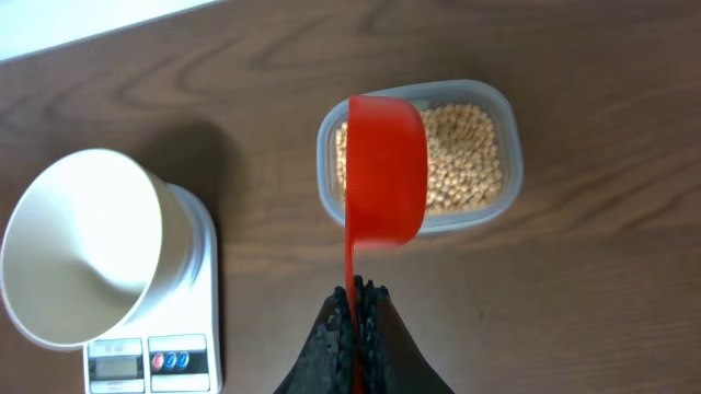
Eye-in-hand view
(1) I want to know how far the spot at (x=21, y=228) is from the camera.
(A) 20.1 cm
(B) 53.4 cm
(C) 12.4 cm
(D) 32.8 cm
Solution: (D)
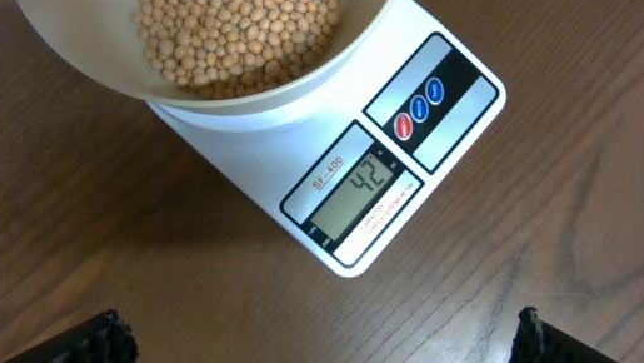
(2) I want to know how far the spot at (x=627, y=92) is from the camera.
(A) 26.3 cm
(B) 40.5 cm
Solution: (A)
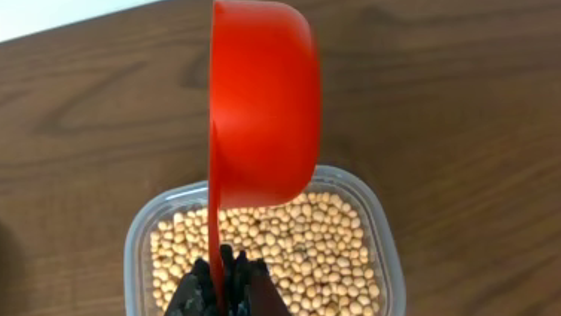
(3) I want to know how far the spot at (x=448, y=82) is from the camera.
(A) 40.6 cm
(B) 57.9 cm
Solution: (A)
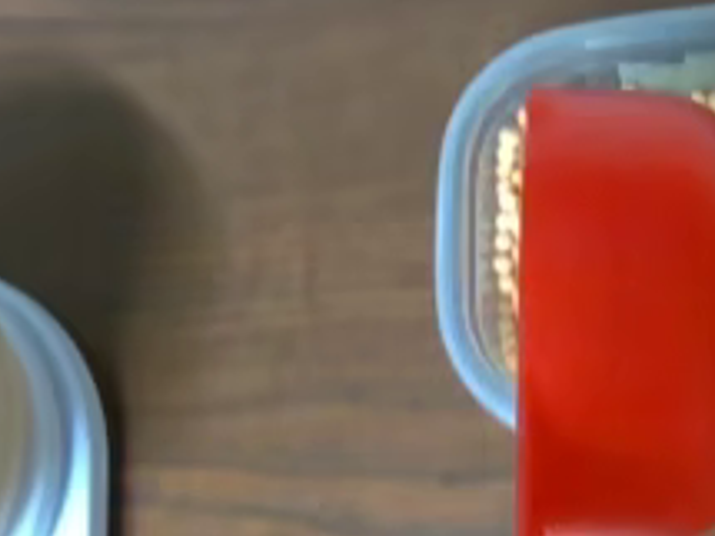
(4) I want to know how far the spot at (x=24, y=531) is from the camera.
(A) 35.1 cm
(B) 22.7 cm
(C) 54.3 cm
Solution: (A)
